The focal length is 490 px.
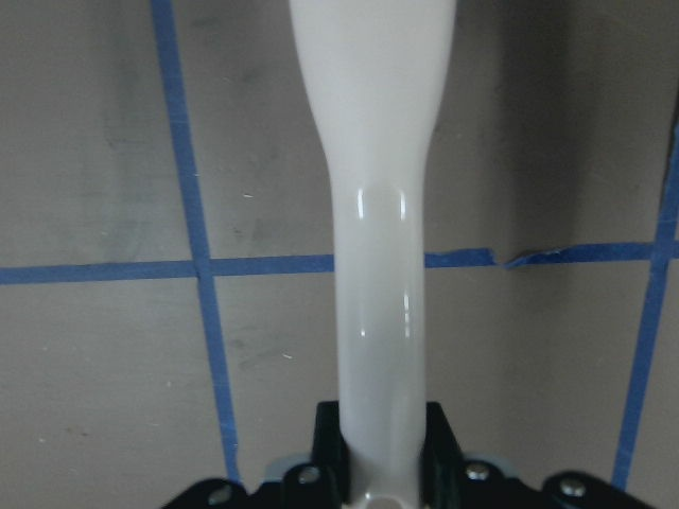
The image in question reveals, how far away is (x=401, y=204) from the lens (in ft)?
0.407

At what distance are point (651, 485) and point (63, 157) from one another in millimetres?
385

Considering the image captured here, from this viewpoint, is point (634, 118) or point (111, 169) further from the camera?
point (111, 169)

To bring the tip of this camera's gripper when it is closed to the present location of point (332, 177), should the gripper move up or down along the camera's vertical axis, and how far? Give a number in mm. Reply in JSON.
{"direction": "up", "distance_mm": 79}

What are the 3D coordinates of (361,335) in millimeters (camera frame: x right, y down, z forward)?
(5, 21, 127)

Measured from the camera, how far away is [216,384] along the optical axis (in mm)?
290

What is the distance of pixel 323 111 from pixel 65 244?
201 mm

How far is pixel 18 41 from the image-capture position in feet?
0.750

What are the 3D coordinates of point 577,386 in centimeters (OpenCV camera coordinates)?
(13.4, 7.4, 27.8)

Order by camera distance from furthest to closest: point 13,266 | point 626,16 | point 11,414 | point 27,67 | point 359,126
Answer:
point 11,414 → point 13,266 → point 27,67 → point 626,16 → point 359,126

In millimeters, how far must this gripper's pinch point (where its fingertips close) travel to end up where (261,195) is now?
136

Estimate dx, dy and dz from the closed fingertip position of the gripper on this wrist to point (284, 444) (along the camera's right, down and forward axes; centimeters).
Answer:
(-4.7, 5.8, 14.3)

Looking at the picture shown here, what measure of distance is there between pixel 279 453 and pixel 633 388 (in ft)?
0.691

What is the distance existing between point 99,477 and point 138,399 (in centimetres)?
7.3

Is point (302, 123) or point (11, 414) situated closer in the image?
point (302, 123)

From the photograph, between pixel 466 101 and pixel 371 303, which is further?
pixel 466 101

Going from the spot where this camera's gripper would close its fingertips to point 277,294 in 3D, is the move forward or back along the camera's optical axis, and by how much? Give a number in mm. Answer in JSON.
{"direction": "forward", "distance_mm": 107}

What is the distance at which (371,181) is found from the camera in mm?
123

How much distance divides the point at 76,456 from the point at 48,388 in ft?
0.172

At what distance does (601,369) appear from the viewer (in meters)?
0.273

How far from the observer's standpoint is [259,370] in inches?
11.22

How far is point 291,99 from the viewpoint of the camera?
0.760 ft

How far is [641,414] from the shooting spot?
282mm

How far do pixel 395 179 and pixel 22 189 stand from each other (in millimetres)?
222

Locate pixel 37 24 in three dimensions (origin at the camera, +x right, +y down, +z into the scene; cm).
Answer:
(-14.0, -10.7, 22.6)

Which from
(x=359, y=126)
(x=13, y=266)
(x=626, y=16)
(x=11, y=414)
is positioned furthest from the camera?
(x=11, y=414)

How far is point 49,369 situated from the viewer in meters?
0.293
